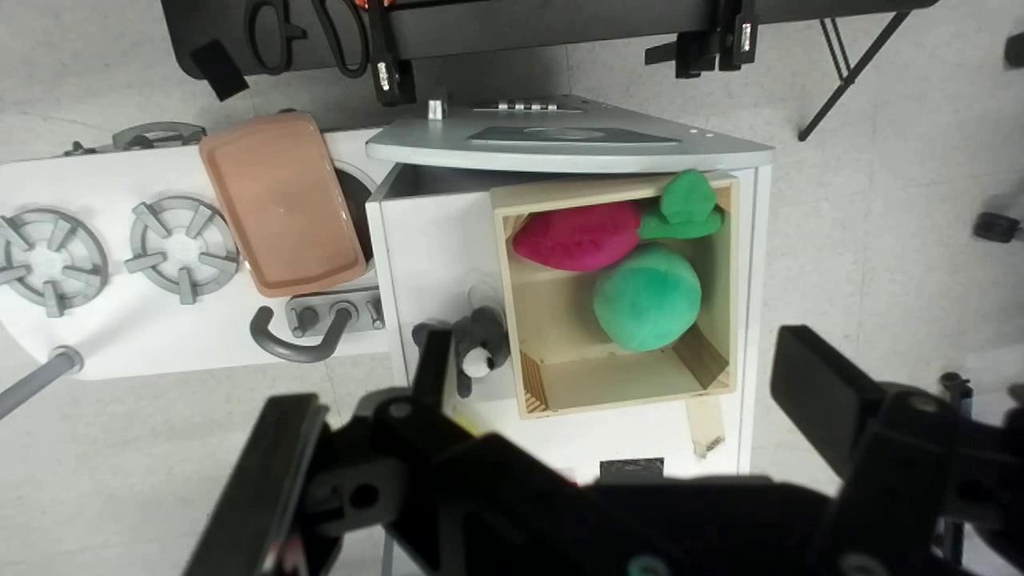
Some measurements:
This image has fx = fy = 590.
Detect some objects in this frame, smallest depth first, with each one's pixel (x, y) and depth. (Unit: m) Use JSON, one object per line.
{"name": "pink plush radish", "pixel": [588, 238], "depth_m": 0.329}
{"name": "green plush ball", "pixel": [648, 300], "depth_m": 0.335}
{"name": "wooden box", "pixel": [562, 361], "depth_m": 0.414}
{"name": "black clamp", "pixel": [394, 78], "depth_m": 0.427}
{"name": "black clamp", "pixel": [731, 44], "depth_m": 0.429}
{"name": "black scissors", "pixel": [288, 32], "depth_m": 0.451}
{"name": "brown plastic tray", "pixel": [278, 190], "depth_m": 0.743}
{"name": "white toy stove", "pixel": [130, 261], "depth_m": 0.756}

